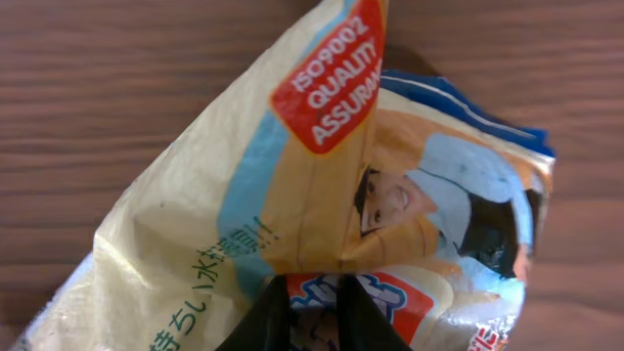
Prompt: In this picture, how far from the camera is the point at 401,116?
Response: That's 0.107m.

Prompt: The point at 26,193 and the point at 401,116: distance?
Response: Around 0.131m, point to point.

Prompt: Distance between the point at 305,205 and the point at 431,259 please
Response: Looks like 0.040m.

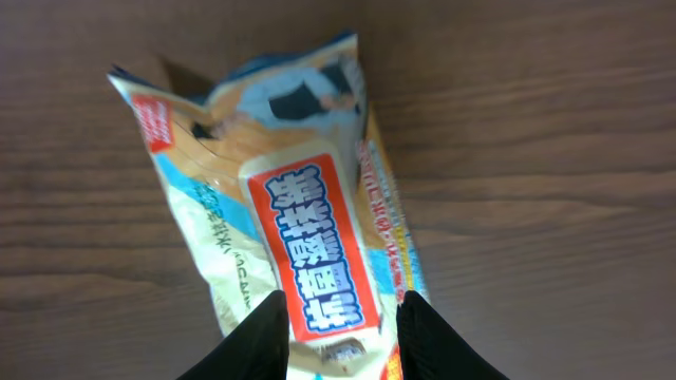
Prompt: In this picture, how far from the camera is the point at 539,148?
Response: That's 0.203m.

Prompt: The point at 426,266 and the point at 523,221: distance?
Response: Around 0.064m, point to point.

Prompt: Distance between the point at 539,148 and the point at 188,165 please
Response: Looks like 0.193m.

